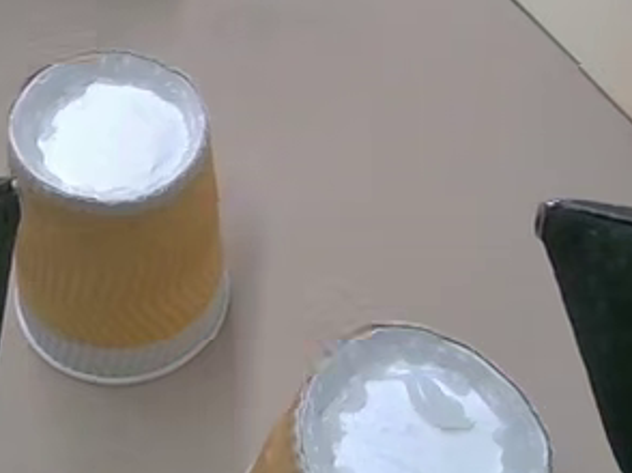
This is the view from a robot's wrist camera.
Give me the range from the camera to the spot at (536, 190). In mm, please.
332 millimeters
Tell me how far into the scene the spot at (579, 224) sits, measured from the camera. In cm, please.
10 centimeters
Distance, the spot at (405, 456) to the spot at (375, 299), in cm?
12 centimeters
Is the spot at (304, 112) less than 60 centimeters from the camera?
Yes
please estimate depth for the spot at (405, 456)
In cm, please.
18 centimeters
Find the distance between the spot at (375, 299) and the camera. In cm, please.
29 centimeters
